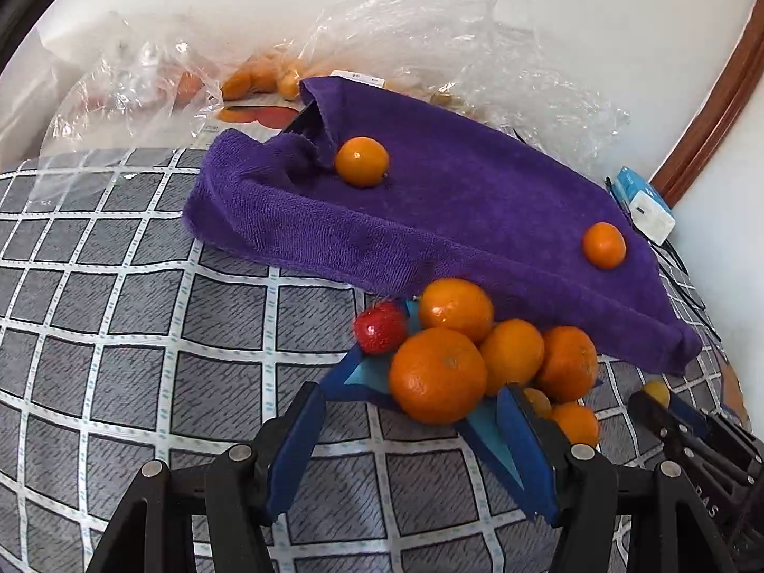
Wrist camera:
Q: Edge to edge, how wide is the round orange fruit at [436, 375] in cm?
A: about 3.8 cm
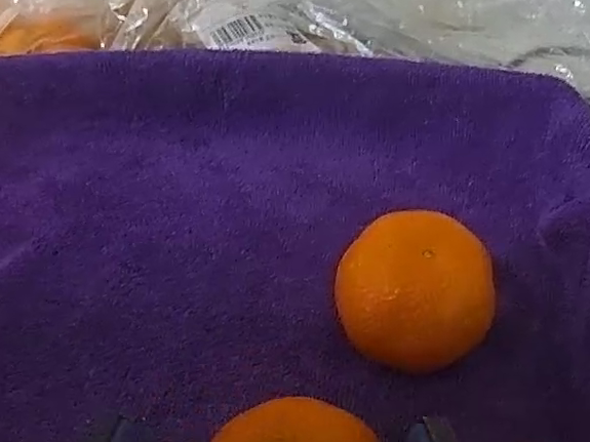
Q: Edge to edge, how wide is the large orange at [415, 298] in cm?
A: about 4.0 cm
